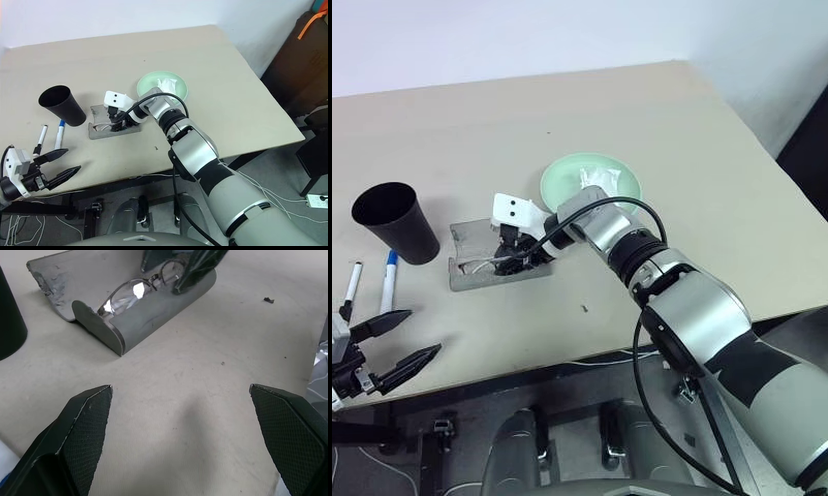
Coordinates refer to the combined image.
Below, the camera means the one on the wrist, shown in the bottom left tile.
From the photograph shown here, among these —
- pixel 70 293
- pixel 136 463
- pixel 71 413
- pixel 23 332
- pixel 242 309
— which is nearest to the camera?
pixel 71 413

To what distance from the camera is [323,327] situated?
8.97 inches

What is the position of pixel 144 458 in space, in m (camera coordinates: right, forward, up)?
(-0.011, 0.118, -0.049)

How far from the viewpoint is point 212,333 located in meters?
0.198

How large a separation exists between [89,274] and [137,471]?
0.191 metres

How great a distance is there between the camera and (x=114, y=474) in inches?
4.36

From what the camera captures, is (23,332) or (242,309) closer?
(23,332)

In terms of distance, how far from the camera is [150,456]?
11.9 centimetres

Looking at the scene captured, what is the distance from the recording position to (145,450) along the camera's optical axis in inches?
4.76

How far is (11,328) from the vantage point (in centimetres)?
15.0

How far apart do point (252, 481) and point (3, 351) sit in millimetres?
193

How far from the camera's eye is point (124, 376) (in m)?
0.154

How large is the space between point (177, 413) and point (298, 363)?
0.130 meters

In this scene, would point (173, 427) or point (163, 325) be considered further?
point (163, 325)

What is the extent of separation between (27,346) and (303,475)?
194 millimetres

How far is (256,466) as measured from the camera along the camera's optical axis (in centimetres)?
12.2

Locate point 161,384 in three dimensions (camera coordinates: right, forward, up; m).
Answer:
(-0.002, 0.153, -0.007)

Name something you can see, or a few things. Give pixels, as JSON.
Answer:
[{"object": "clear-framed glasses", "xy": [134, 289]}]
